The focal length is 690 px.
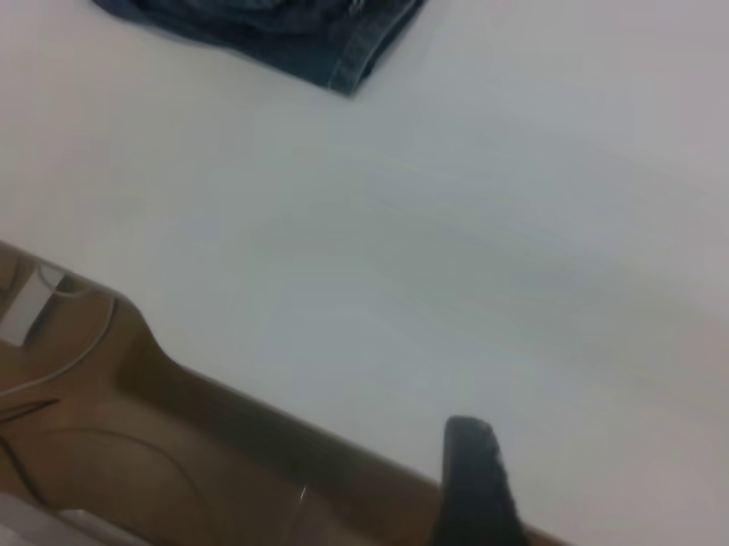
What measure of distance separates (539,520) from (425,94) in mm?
279

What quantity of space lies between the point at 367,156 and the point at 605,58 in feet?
0.578

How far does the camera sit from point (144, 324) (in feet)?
1.447

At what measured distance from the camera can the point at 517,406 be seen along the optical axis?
0.390 meters

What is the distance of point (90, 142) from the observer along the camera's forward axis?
47.8 cm

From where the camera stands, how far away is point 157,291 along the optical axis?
1.422 feet

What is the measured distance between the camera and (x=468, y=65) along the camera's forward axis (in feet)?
1.575

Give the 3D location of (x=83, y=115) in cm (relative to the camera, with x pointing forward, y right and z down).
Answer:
(48.7, -19.1, -11.4)

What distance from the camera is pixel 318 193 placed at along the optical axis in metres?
0.451

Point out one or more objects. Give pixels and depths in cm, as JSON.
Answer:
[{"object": "pants", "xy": [342, 40], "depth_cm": 48.5}, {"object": "curved step", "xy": [166, 337], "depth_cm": 42.3}]

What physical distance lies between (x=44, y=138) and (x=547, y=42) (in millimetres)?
353

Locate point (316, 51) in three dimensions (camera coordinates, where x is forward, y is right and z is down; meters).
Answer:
(0.483, -0.029, -0.158)

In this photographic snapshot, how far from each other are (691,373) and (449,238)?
0.157 meters

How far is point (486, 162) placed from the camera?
45.1 cm

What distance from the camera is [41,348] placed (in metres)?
0.455
